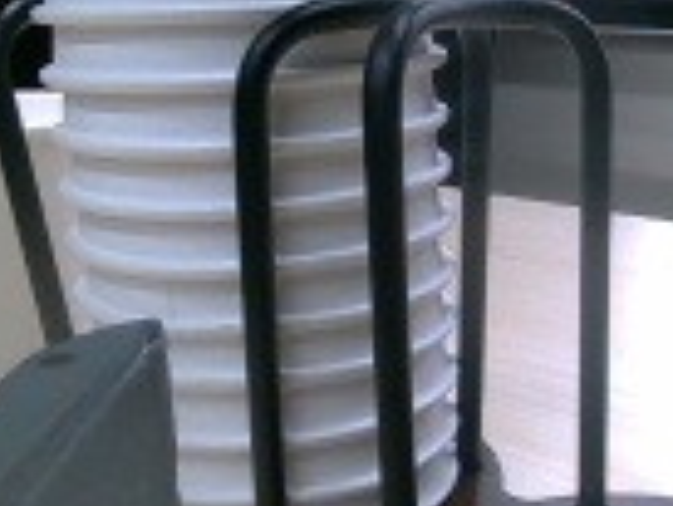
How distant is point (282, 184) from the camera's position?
213 mm

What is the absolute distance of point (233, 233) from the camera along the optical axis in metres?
0.216

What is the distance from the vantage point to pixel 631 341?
0.393 metres

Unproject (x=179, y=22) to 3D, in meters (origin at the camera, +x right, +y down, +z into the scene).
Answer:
(-0.028, -0.042, 0.206)

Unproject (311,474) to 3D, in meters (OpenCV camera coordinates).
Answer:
(-0.005, 0.047, 0.228)

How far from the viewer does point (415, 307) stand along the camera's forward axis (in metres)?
0.227

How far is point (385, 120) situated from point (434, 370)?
78 mm

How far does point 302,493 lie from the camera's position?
0.228 meters

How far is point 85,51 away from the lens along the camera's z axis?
8.70 inches

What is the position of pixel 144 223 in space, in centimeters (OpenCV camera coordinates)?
(-3.7, -0.6, 22.0)

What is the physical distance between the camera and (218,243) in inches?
8.50

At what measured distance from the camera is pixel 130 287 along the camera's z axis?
0.228m

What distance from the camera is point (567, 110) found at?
170.6 centimetres
